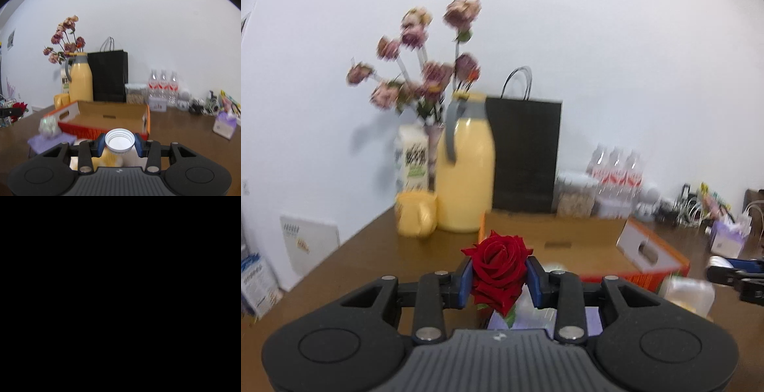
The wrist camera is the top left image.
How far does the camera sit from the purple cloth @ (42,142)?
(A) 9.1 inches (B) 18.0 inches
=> (A) 9.1 inches
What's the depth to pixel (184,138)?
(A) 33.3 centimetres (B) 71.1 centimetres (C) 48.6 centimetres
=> (A) 33.3 centimetres
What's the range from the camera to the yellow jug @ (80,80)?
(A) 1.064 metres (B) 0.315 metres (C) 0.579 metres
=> (C) 0.579 metres
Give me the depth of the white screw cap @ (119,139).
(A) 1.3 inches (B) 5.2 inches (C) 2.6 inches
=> (B) 5.2 inches
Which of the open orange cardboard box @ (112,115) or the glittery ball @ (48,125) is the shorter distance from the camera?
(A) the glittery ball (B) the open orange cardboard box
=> (A) the glittery ball
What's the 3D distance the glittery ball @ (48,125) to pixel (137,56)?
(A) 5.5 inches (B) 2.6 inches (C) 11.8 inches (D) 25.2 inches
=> (D) 25.2 inches
